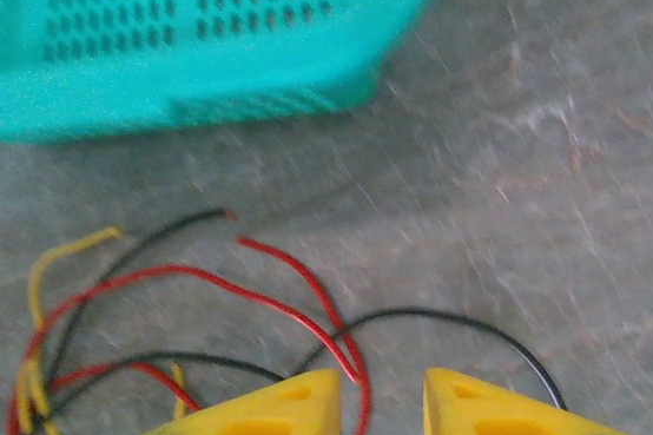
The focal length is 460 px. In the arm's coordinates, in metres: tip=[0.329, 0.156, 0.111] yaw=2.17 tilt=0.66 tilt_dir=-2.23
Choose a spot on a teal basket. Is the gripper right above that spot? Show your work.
Teal basket: pixel (130, 34)
Where the gripper would land: (438, 344)
Error right in the picture: about -0.151 m
Error up in the picture: about 0.149 m
Picture right, in the arm's axes = (cos(yaw), sin(yaw)) = (cos(2.17), sin(2.17)) = (-0.564, 0.826)
Picture up, in the arm's axes = (-sin(yaw), cos(yaw)) = (-0.826, -0.564)
Move = error right * picture right + error up * picture up = -0.151 * (-0.564, 0.826) + 0.149 * (-0.826, -0.564) = (-0.038, -0.209) m
Goal = tip + move = (0.329, 0.156) + (-0.038, -0.209) = (0.291, -0.053) m
Length of the move = sqrt((-0.038)^2 + (-0.209)^2) = 0.212 m
Lined up (within 0.02 m)? 0.212 >= 0.02, so no
